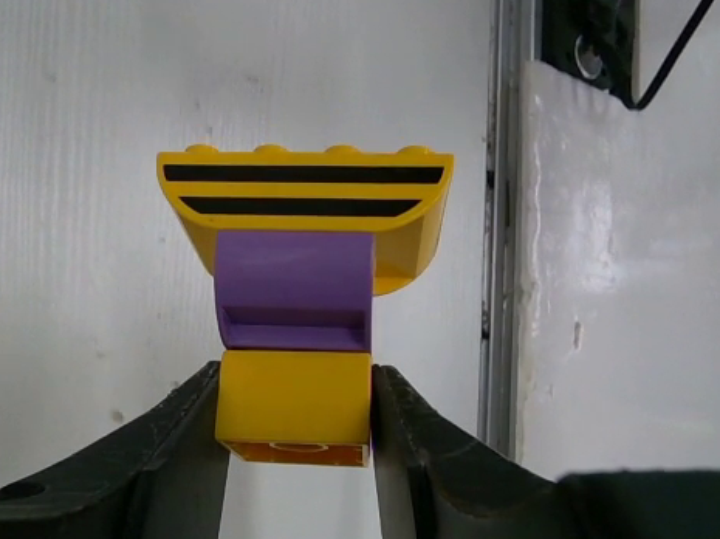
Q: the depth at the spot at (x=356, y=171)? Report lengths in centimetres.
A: Approximately 12.7 cm.
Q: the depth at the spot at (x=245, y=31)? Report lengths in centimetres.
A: Approximately 27.3 cm.
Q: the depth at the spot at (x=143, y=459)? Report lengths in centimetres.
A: Approximately 8.4 cm.
